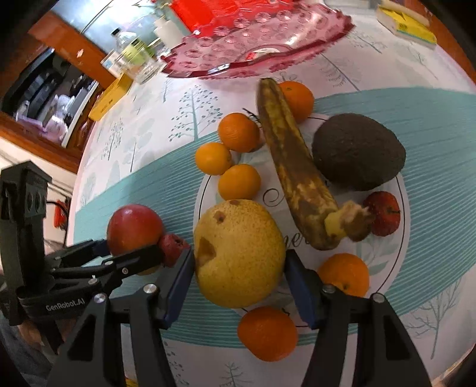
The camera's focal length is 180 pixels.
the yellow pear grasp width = 5.7 centimetres
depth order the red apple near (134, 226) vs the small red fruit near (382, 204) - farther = the red apple
